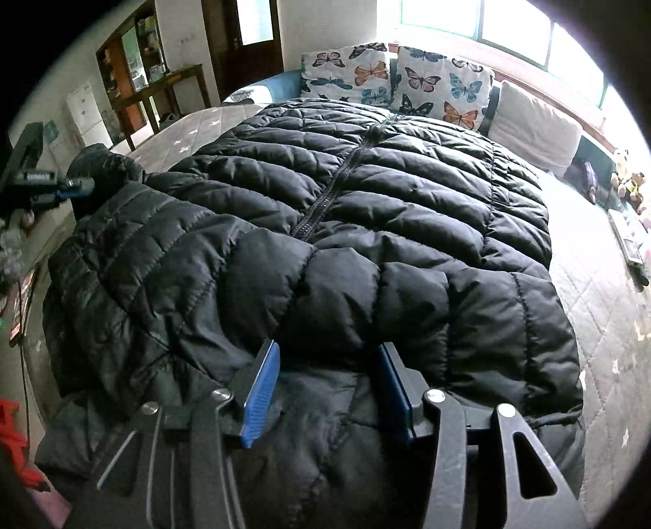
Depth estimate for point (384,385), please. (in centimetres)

9.6 cm

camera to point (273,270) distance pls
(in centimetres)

13.3 cm

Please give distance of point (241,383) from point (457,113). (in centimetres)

162.4 cm

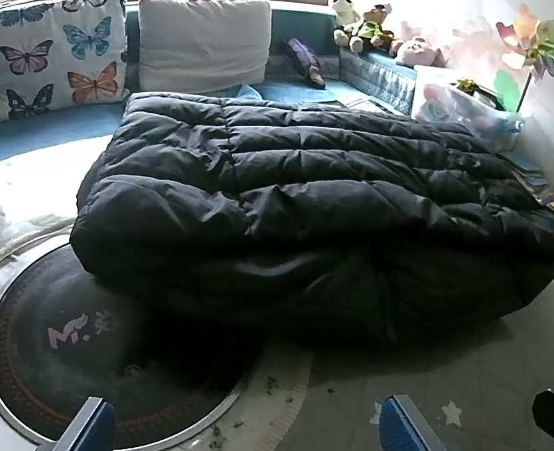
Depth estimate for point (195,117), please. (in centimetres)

32.7 cm

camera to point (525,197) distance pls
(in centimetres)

33.4 cm

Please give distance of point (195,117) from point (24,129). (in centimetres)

132.0 cm

